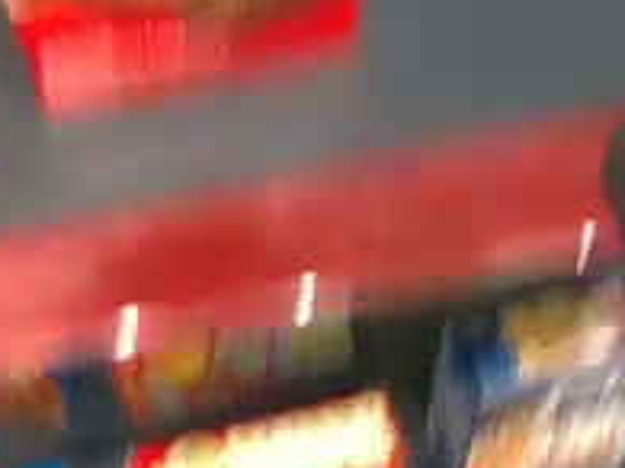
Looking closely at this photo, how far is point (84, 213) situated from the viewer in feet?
0.904

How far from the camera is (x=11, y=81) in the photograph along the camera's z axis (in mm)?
294

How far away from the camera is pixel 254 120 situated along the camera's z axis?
0.293 m

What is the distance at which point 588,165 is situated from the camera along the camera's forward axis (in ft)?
1.005

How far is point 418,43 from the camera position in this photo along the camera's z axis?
310 millimetres

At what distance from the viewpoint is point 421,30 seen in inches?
12.31

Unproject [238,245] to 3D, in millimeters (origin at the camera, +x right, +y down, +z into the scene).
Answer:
(-21, 3, 291)

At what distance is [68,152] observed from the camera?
284mm

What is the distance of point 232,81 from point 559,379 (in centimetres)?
28.8

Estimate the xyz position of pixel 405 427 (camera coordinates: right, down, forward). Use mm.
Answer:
(51, 114, 648)

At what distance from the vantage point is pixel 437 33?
1.023ft

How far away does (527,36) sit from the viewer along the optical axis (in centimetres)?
31.2

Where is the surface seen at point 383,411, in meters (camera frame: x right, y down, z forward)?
(0.034, 0.093, 0.573)

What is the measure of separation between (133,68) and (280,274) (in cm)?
7.2
